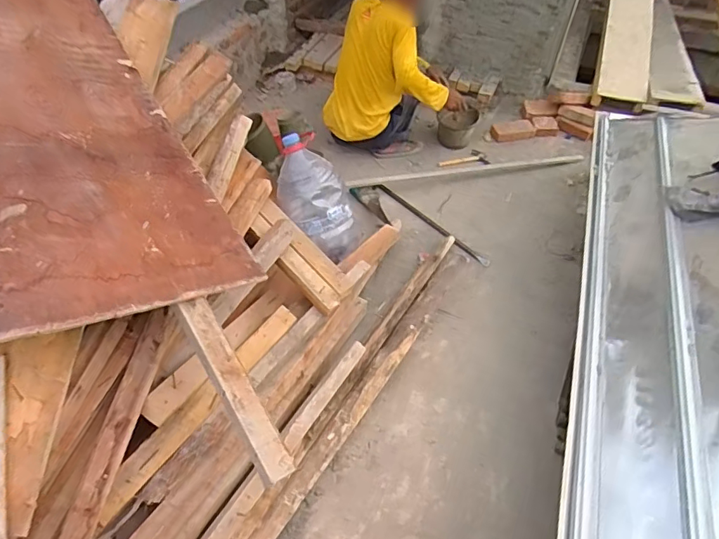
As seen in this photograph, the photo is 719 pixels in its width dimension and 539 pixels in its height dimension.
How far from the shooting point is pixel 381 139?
109.00 inches

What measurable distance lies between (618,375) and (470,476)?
516 mm

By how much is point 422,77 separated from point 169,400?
1.86 m

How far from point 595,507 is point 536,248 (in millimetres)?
1301

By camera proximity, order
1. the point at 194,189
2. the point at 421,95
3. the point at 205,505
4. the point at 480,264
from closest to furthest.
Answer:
the point at 205,505, the point at 194,189, the point at 480,264, the point at 421,95

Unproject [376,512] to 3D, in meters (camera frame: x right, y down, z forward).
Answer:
(0.047, 0.682, 1.351)

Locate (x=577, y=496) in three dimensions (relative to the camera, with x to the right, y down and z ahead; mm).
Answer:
(472, 494, 1059)

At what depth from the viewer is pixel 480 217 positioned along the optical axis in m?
2.38

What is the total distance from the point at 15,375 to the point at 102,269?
26.0cm

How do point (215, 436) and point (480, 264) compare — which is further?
point (480, 264)

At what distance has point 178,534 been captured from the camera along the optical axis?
110.7 cm

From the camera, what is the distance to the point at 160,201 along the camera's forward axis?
1239 millimetres

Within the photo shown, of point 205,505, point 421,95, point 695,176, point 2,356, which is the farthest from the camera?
point 421,95

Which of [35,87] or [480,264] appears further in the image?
[480,264]

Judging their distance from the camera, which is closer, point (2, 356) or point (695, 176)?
point (2, 356)

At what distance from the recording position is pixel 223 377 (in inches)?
40.79

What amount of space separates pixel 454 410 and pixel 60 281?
1.21 m

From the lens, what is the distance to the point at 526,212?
239.9 cm

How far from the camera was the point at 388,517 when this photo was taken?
1343 mm

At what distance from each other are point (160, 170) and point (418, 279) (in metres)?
1.03

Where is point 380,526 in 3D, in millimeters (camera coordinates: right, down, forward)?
(56, 710, 1327)

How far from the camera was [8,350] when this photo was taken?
3.137ft

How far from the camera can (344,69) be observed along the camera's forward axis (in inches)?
100.03
